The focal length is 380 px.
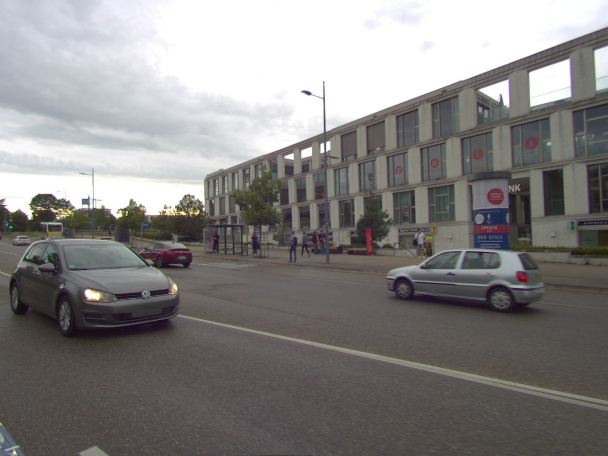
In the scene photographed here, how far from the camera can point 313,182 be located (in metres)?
51.8

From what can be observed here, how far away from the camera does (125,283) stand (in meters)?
6.73

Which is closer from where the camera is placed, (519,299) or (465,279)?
(519,299)

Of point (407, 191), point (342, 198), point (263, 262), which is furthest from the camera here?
point (342, 198)

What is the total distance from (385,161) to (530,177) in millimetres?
14638

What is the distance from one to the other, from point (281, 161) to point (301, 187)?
880 cm

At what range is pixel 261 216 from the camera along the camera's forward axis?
2608 centimetres

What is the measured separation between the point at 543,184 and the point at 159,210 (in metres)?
51.5

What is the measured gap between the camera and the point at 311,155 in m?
51.6

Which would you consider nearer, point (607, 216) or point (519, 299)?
point (519, 299)

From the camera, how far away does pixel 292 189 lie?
5506 centimetres

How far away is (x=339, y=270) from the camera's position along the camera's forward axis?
1910 cm

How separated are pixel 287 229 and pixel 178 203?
21969 mm

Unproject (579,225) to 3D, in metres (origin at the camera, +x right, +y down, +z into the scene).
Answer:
(19.41, -0.14, 28.02)

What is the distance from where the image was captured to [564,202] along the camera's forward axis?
1134 inches

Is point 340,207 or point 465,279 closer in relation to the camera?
point 465,279

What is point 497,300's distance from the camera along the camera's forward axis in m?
8.80

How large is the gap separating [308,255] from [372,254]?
459 centimetres

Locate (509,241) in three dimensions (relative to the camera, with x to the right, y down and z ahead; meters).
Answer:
(8.53, 0.55, 16.33)

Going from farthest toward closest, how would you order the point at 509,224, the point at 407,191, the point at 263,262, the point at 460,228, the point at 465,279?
the point at 407,191
the point at 460,228
the point at 263,262
the point at 509,224
the point at 465,279

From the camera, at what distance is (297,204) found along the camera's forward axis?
53839 millimetres

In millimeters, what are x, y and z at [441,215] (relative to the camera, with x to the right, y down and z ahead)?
(13085, -1170, 37084)

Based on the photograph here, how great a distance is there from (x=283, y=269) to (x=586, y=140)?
23438 millimetres
